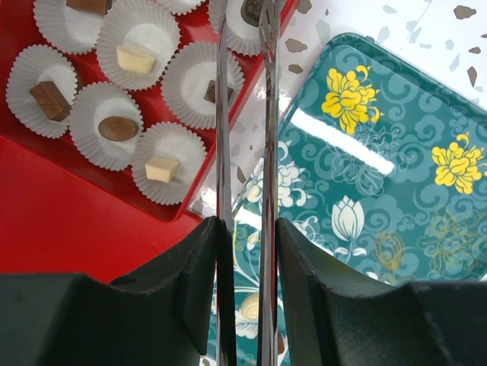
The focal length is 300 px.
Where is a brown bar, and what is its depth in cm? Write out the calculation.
Pixel: (46, 93)
Edges: (41, 108), (61, 94)
Apparent size = sqrt((61 - 41)**2 + (108 - 94)**2) = 24 px
Real size ~ 2.3 cm
Depth = focal length * real size / apparent size = 300 * 2.3 / 24 = 28.8 cm
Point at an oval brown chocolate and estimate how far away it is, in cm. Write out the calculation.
Pixel: (117, 129)
Edges: (98, 128), (138, 128)
Apparent size = 138 - 98 = 40 px
Real size ~ 3.9 cm
Depth = focal length * real size / apparent size = 300 * 3.9 / 40 = 29.2 cm
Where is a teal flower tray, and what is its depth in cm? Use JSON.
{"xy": [383, 163], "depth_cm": 30.1}
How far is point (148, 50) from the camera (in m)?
0.28
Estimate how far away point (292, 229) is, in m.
0.12
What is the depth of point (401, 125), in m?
0.29
